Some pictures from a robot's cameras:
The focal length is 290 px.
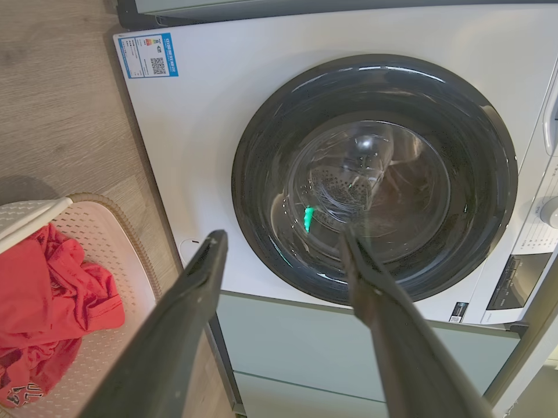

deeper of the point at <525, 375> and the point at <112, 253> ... the point at <525, 375>
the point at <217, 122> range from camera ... 51.7 cm
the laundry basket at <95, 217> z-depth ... 40.7 cm
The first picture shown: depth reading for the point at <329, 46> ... 39.9 cm
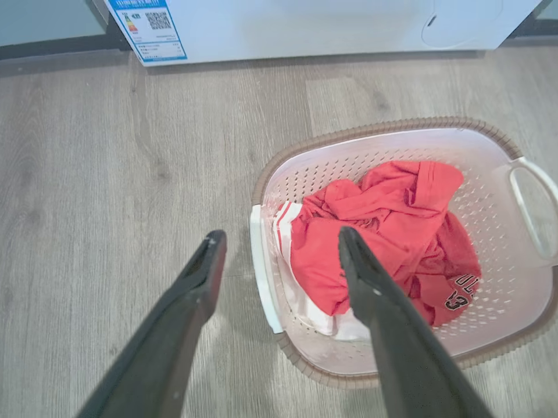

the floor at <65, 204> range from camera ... 42.8 cm
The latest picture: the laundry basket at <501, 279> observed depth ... 31.9 cm
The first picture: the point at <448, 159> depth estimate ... 43.6 cm
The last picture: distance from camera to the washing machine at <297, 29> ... 39.0 cm
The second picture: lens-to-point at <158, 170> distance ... 43.7 cm
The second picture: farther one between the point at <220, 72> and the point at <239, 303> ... the point at <220, 72>
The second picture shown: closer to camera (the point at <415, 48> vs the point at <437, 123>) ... the point at <437, 123>
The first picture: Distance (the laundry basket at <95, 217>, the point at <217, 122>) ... 24.8 cm
